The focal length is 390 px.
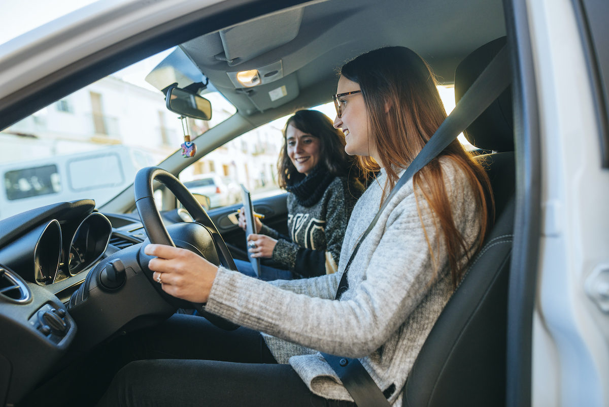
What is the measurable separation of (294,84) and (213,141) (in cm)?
68

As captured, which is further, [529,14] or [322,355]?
[322,355]

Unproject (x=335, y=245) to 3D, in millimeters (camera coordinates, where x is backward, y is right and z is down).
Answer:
(-2055, 165, 223)

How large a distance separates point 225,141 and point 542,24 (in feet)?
7.10

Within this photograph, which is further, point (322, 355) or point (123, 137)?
point (123, 137)

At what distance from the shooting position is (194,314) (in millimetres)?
1821

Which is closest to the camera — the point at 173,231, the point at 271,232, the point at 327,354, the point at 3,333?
the point at 3,333

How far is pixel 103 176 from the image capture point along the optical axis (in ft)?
16.2

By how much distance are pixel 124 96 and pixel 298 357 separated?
568cm

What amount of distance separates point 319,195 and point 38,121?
9980 millimetres

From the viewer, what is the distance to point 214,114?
2.18 m

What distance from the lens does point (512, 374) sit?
26.3 inches

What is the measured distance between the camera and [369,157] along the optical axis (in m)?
1.56

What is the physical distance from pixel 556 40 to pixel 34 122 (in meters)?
11.0

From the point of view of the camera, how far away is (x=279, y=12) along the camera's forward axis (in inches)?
29.5

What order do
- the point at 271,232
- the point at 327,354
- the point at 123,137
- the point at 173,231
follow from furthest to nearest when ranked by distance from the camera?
the point at 123,137
the point at 271,232
the point at 173,231
the point at 327,354

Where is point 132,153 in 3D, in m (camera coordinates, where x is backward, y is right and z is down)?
(-4.87, -2.16, -0.62)

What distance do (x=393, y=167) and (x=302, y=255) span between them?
112 cm

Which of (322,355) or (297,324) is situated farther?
(322,355)

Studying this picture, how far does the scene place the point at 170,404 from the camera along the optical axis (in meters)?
0.89

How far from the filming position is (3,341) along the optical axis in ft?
2.47

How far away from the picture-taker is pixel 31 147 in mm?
9148

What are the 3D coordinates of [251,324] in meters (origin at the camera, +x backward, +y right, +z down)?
(-0.78, -0.11, 0.24)
